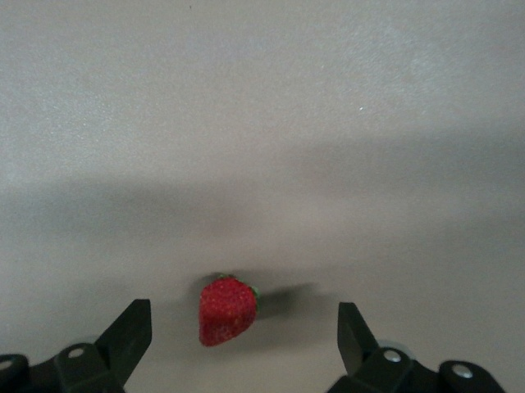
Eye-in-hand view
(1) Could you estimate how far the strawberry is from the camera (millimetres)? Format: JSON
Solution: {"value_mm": 164}
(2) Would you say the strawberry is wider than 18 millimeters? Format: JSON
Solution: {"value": true}
